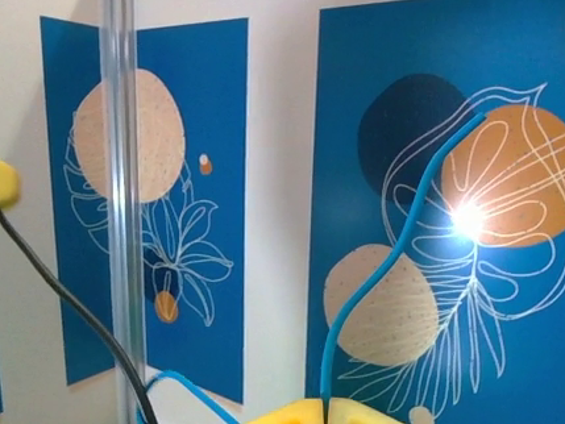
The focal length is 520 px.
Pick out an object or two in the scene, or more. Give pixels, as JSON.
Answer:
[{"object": "thin blue cable", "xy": [356, 296]}]

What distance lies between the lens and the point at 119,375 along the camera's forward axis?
100.2 centimetres

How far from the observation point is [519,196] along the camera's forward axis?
560 millimetres

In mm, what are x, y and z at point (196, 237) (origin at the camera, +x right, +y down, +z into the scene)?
(-143, 44, 885)

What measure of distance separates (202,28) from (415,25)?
357 millimetres

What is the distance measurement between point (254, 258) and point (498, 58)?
44.6cm

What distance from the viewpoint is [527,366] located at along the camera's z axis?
0.570 metres

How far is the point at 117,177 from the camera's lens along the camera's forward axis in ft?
3.100

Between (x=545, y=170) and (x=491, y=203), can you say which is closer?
(x=545, y=170)

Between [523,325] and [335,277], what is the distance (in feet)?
0.843

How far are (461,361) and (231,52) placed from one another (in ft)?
1.799

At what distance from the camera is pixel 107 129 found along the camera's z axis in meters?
0.935

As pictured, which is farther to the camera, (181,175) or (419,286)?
(181,175)

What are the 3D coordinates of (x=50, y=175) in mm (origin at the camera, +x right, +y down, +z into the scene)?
(-374, -57, 866)

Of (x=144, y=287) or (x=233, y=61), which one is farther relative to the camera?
(x=144, y=287)

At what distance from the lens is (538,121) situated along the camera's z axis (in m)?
0.542

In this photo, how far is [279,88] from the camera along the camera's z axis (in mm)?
748

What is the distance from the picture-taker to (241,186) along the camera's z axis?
31.96 inches
